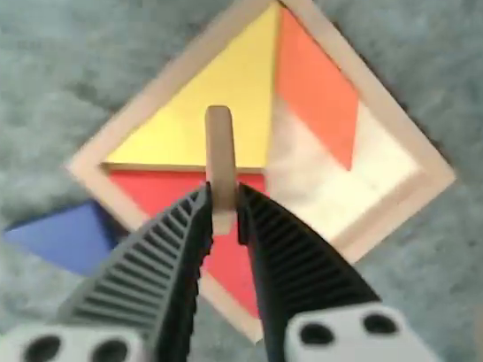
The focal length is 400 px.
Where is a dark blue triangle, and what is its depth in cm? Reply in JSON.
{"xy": [62, 233], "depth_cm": 17.0}
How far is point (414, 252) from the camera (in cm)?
19.2
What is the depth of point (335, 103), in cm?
16.3
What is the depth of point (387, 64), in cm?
17.0
